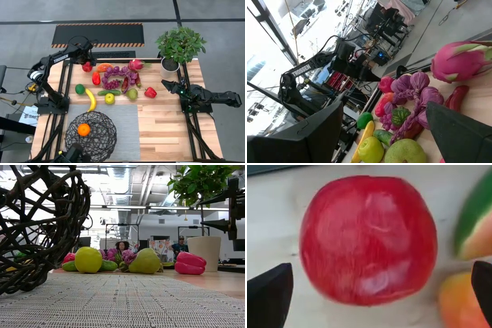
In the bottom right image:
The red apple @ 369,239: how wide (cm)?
7.5 cm wide.
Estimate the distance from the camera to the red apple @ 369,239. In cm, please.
Its depth is about 13.0 cm.
